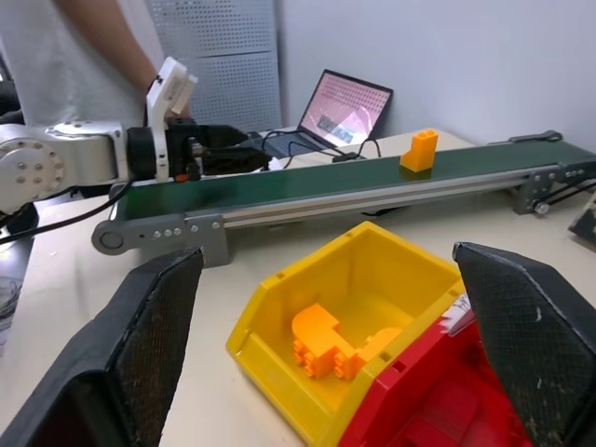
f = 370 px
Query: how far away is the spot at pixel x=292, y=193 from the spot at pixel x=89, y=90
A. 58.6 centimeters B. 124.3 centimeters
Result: A
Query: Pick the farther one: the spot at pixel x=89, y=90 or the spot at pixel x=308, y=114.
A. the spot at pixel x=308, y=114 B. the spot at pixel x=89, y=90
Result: A
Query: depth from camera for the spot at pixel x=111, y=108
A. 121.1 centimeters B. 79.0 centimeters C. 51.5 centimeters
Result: B
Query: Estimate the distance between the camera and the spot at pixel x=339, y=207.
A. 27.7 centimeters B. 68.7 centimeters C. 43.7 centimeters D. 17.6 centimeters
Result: C
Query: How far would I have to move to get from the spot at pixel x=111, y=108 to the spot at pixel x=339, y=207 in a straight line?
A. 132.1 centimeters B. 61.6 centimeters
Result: B
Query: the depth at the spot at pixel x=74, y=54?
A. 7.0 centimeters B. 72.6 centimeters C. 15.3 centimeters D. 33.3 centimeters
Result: B
